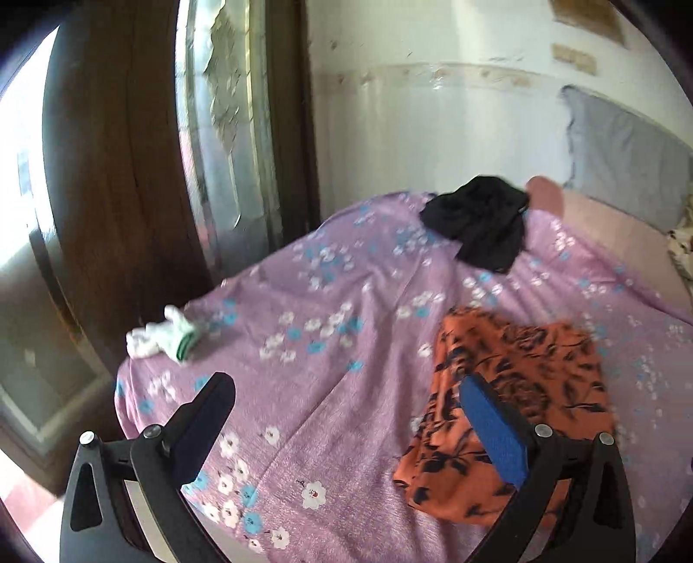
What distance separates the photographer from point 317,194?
112.9 centimetres

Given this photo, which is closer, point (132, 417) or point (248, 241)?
point (132, 417)

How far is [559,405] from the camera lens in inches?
7.03

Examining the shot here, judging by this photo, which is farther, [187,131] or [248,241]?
[248,241]

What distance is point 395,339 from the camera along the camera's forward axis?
13.72 inches

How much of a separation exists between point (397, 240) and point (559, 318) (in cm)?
40.2

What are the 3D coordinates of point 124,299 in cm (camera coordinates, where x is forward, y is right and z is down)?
(56.3, -62.6, 0.7)

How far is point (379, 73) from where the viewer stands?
0.771 metres

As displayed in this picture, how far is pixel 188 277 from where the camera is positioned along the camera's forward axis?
73.5 centimetres

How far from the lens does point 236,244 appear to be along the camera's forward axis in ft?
2.877

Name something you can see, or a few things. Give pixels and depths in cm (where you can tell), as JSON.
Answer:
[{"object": "grey pillow", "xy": [624, 160]}, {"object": "purple flowered bedsheet", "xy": [329, 303], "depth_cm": 42.4}, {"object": "crumpled black garment", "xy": [481, 221], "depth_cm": 53.9}]

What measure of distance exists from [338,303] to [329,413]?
201 mm

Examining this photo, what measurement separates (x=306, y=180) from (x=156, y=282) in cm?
72.8

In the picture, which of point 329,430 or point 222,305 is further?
point 222,305

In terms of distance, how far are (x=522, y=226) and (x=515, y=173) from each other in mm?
310

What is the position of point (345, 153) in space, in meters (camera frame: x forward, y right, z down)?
(1.064, 0.000, -0.638)

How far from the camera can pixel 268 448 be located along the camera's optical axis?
0.222 metres

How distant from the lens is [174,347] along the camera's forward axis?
0.304 metres
